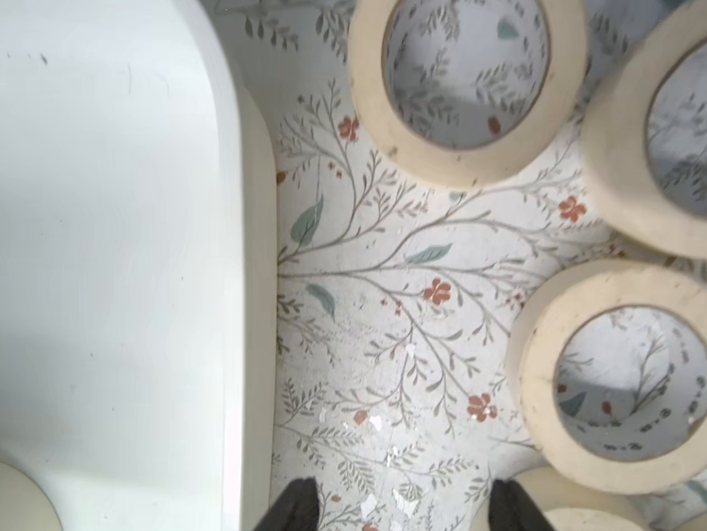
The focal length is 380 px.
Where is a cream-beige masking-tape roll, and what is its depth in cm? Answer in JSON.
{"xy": [466, 40], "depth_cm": 21.8}
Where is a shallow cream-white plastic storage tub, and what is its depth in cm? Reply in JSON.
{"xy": [78, 198], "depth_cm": 24.9}
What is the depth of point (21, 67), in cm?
23.9
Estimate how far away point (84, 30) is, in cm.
23.1
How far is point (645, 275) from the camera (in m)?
0.19
